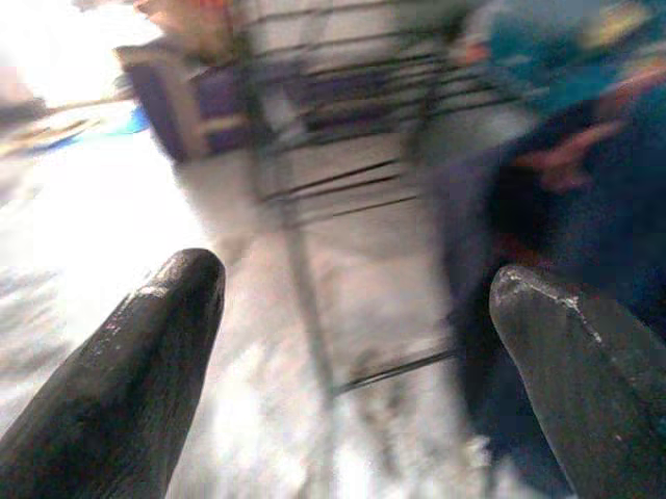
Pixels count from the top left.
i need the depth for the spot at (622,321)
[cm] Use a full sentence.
The spot at (622,321) is at a depth of 6.9 centimeters.

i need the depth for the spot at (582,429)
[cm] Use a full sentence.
The spot at (582,429) is at a depth of 7.0 centimeters.

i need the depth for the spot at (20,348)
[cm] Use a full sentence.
The spot at (20,348) is at a depth of 103.1 centimeters.

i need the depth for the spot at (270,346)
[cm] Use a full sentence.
The spot at (270,346) is at a depth of 101.0 centimeters.

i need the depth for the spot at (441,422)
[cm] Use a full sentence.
The spot at (441,422) is at a depth of 86.2 centimeters.

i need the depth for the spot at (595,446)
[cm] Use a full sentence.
The spot at (595,446) is at a depth of 6.8 centimeters.

